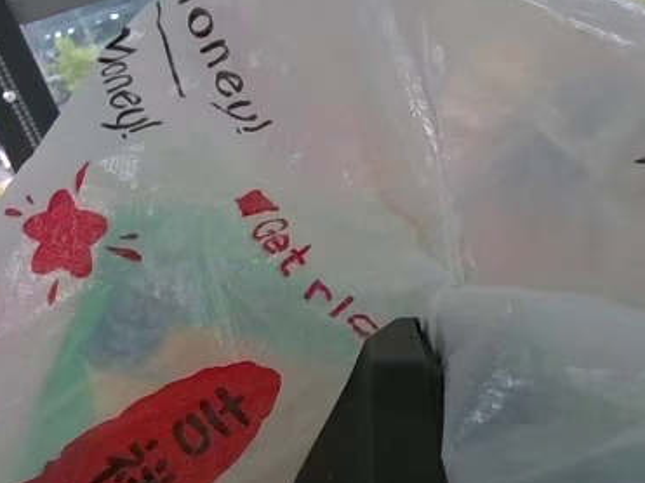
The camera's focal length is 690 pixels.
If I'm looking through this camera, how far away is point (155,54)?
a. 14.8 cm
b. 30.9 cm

a. 14.8 cm

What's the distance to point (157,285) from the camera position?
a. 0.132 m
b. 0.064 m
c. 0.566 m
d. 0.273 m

a. 0.132 m

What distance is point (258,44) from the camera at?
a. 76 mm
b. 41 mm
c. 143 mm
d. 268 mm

c. 143 mm

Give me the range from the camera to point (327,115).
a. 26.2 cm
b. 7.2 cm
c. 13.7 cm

c. 13.7 cm

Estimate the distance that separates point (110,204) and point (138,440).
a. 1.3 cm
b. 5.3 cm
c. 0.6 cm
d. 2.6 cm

b. 5.3 cm

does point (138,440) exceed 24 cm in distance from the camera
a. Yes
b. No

b. No

